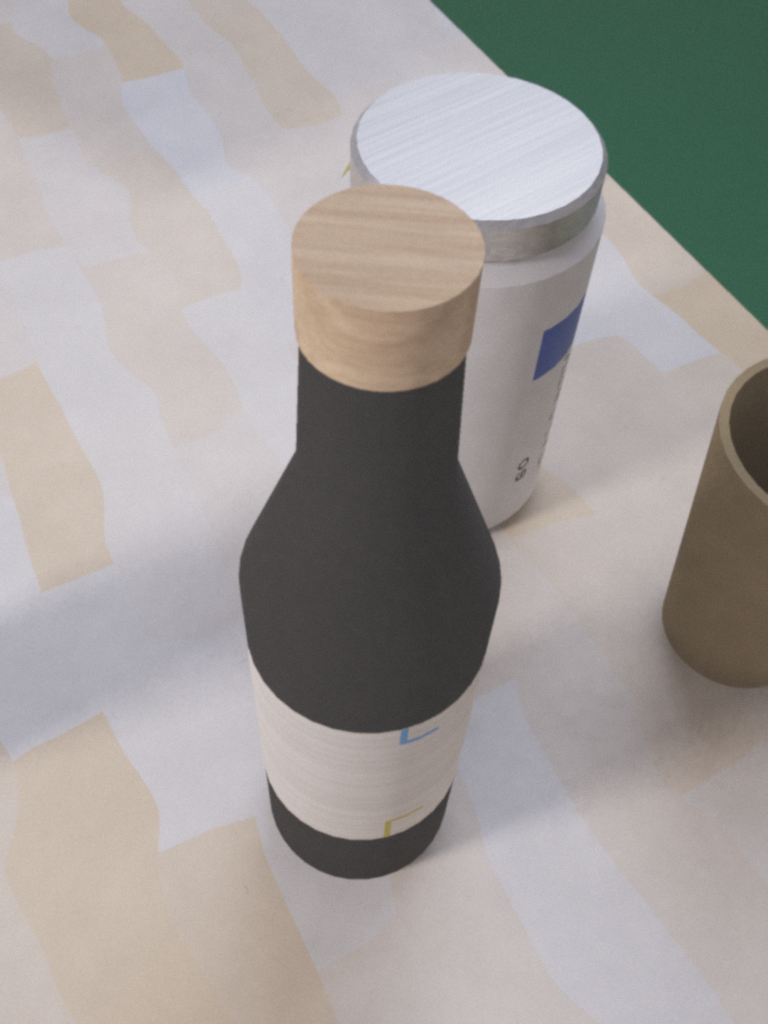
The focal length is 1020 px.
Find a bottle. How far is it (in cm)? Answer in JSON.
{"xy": [372, 537], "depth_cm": 19.2}
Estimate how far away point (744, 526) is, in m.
0.300
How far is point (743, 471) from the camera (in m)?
0.292
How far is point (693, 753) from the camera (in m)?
0.357
